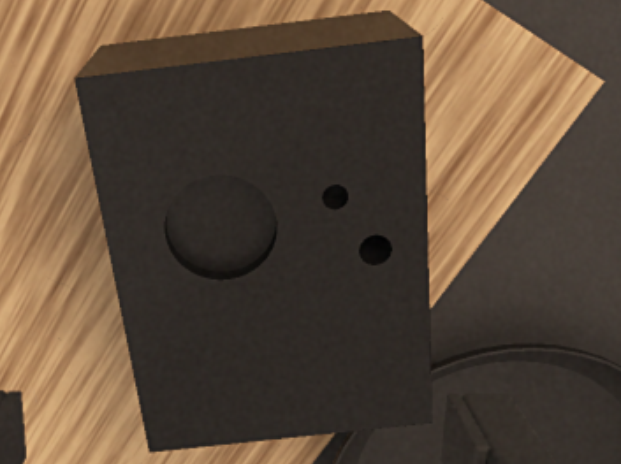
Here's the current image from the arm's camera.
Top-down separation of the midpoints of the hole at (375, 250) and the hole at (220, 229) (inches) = 3
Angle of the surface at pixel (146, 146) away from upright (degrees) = 90
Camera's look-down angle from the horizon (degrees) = 68
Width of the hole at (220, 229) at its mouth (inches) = 2
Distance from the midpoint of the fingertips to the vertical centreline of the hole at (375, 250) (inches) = 4
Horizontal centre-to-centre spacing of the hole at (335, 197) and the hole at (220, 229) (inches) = 2
